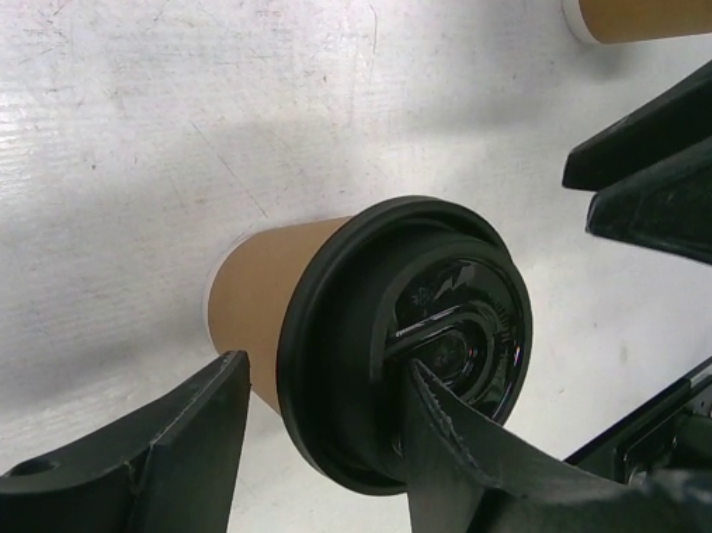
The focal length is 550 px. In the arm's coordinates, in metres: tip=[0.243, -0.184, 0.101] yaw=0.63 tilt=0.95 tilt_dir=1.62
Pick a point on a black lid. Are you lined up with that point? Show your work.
Black lid: pixel (416, 281)
Going straight down, the gripper lands at: (321, 368)
Gap right in the picture ≈ 0.019 m
Gap up in the picture ≈ 0.024 m
Picture right, in the arm's axes = (cos(yaw), sin(yaw)) = (cos(0.63), sin(0.63)) = (0.808, 0.589)
Picture up, in the arm's axes = (-sin(yaw), cos(yaw)) = (-0.589, 0.808)
Move = gap right × picture right + gap up × picture up = 0.019 × (0.808, 0.589) + 0.024 × (-0.589, 0.808) = (0.001, 0.031) m
New position = tip + move = (0.243, -0.184) + (0.001, 0.031) = (0.244, -0.153) m
Distance to move = √(0.001² + 0.031²) = 0.031 m
Lined up (within 0.02 m)? 0.031 ≥ 0.02, so no
